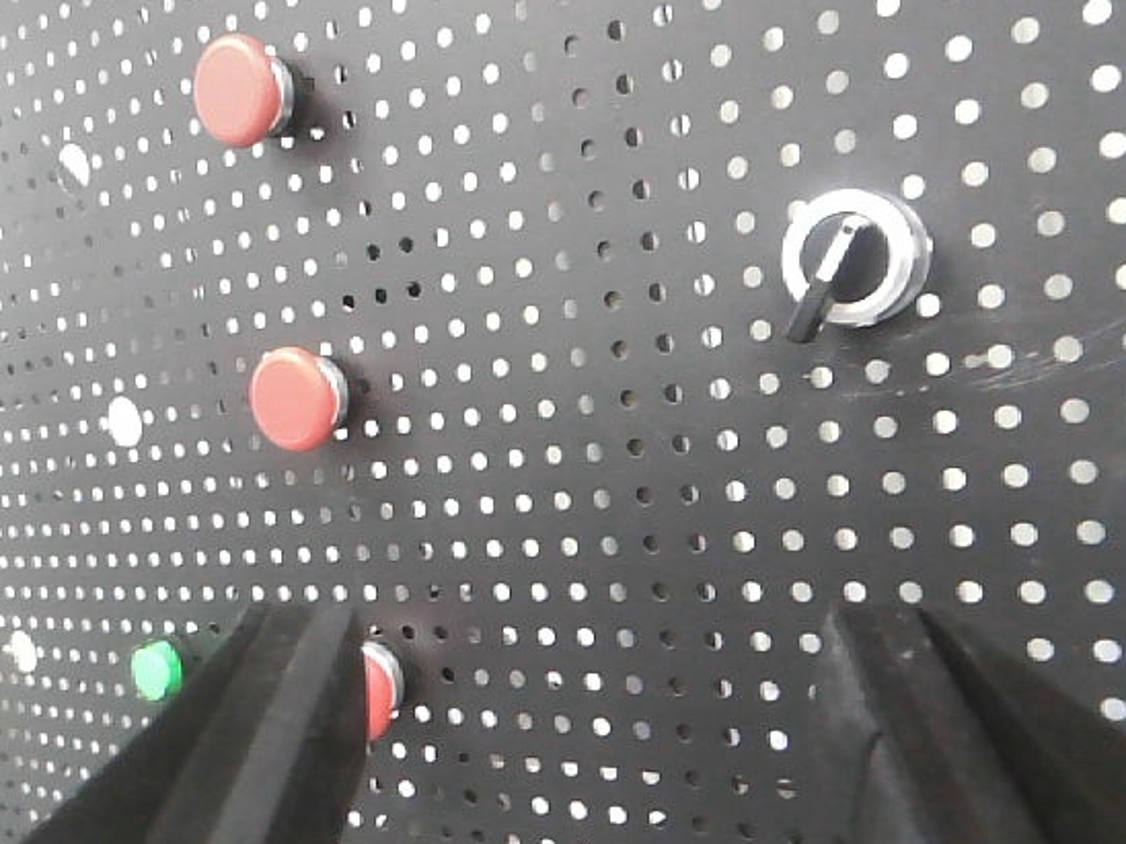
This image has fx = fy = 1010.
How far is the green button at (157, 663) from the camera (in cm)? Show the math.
Actual size ≈ 2.6 cm
Endpoints: (157, 641), (157, 701)
Size in the image = 701 - 641 = 60 px
Distance = focal length × actual size / size in the image = 1010 × 2.6 / 60 = 43.8 cm
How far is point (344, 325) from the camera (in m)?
0.37
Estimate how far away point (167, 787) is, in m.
0.08
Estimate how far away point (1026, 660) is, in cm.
27.0
